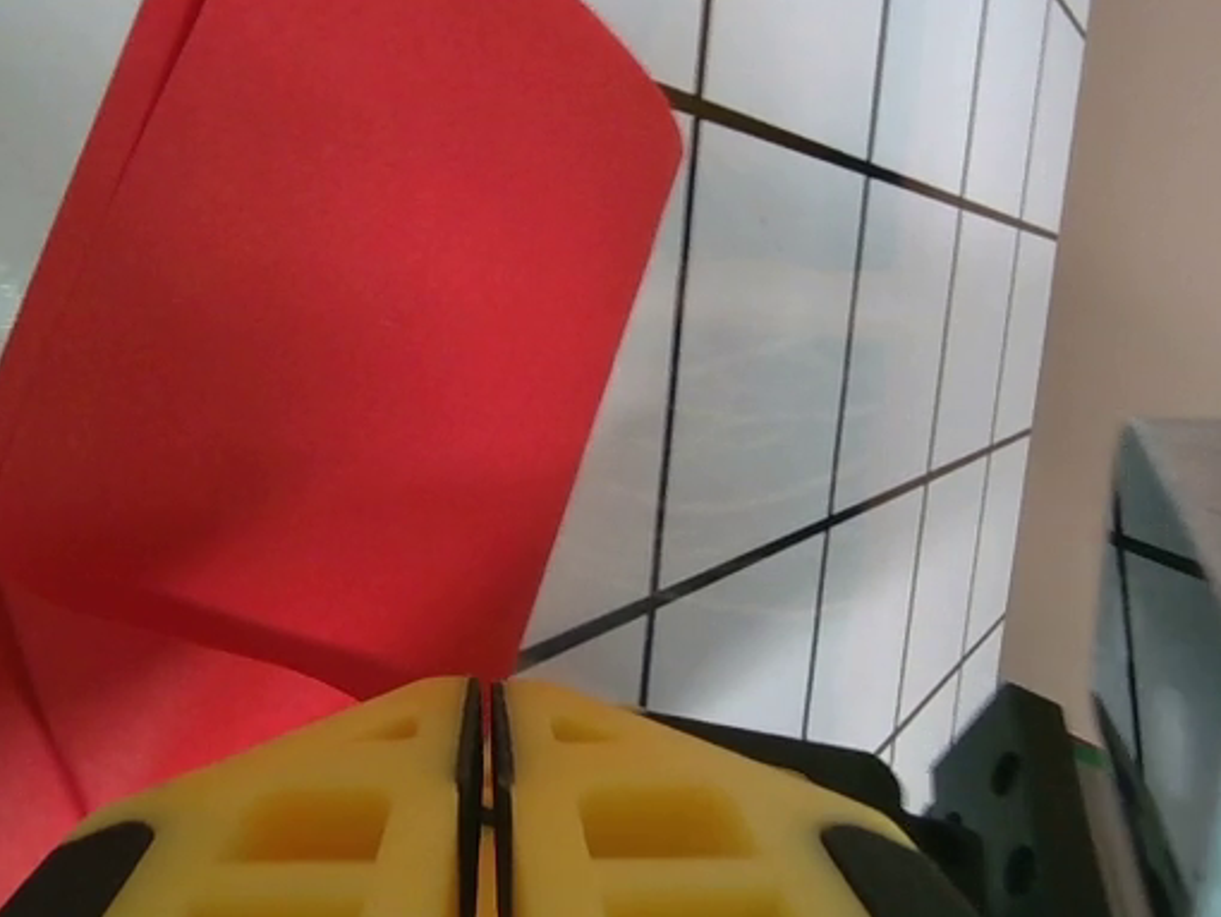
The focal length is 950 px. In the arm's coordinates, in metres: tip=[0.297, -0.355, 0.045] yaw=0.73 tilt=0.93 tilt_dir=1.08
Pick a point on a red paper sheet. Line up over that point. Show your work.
Red paper sheet: pixel (264, 480)
Spot straight below the gripper: (252, 619)
Error right in the picture ≈ 0.003 m
Error up in the picture ≈ 0.017 m
Picture right, in the arm's axes = (cos(yaw), sin(yaw)) = (cos(0.73), sin(0.73)) = (0.745, 0.667)
Picture up, in the arm's axes = (-sin(yaw), cos(yaw)) = (-0.667, 0.745)
Move = error right × picture right + error up × picture up = 0.003 × (0.745, 0.667) + 0.017 × (-0.667, 0.745) = (-0.009, 0.015) m
New position = tip + move = (0.297, -0.355) + (-0.009, 0.015) = (0.288, -0.340) m
Length of the move = √((-0.009)² + 0.015²) = 0.017 m
Lined up before moving (within 0.02 m)? 0.017 < 0.02, so yes
